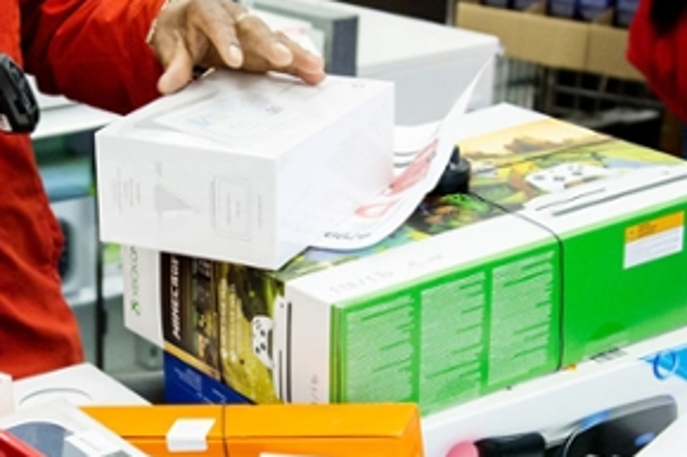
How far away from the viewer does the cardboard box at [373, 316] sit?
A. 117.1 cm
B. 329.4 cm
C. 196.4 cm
C
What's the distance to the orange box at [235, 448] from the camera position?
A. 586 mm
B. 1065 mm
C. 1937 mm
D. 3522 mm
C
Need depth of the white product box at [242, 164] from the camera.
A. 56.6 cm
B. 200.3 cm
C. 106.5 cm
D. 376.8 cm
B
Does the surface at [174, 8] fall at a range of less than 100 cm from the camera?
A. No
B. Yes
A
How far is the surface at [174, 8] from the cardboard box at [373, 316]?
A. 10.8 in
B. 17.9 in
B
